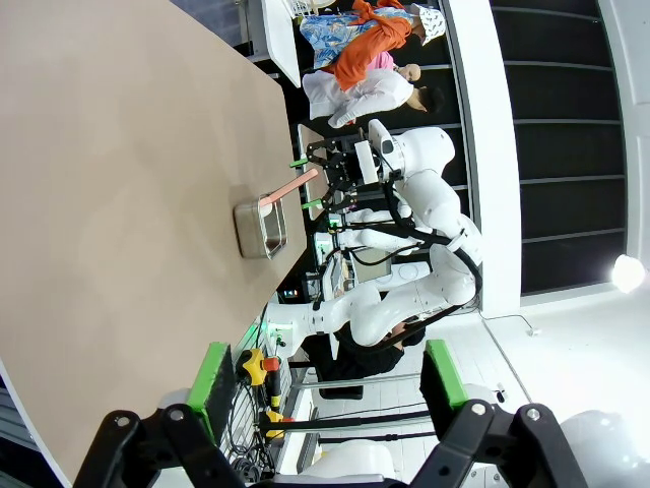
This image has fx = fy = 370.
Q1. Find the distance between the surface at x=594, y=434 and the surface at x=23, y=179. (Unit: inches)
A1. 24.2 inches

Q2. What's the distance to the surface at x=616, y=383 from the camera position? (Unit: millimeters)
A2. 2923 millimeters

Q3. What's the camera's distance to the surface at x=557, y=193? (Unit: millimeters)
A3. 4432 millimeters

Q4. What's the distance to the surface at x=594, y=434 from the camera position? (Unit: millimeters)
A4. 300 millimeters

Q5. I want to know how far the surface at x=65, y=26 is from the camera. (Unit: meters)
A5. 0.252 meters

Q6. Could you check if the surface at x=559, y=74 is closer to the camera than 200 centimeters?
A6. no

